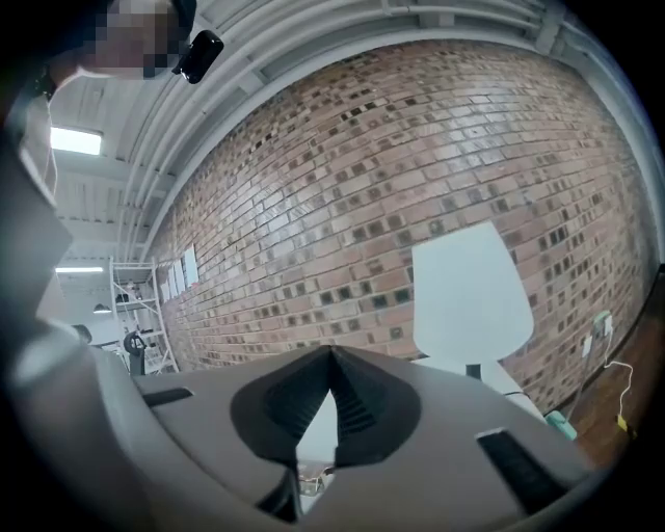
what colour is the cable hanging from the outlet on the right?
the cable on the right is white.
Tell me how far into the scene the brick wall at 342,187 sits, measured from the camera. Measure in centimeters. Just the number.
53.6
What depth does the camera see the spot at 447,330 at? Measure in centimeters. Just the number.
16.9
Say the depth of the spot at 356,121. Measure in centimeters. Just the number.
50.7
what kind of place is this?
it's an indoor room with exposed pipes and beams overhead, maybe a workshop or studio.
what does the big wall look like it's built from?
brick
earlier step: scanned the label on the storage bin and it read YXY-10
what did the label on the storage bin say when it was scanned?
the storage bin's label read YXY-10.
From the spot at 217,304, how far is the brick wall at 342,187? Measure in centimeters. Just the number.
92.3
